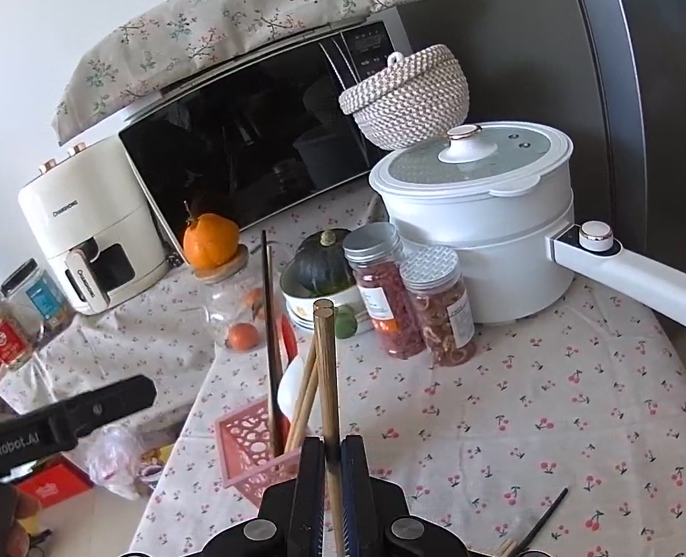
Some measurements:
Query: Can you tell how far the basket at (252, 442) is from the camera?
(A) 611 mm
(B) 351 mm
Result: (B)
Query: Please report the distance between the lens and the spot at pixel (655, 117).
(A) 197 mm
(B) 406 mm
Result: (B)
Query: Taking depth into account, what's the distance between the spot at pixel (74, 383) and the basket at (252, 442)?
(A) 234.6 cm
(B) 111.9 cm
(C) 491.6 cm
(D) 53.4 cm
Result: (D)
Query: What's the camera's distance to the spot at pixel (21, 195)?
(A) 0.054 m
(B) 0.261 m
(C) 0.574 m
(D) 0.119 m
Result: (C)
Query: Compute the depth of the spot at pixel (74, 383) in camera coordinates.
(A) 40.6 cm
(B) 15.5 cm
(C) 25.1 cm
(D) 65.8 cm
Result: (D)
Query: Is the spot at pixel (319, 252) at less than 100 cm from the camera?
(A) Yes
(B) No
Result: (A)
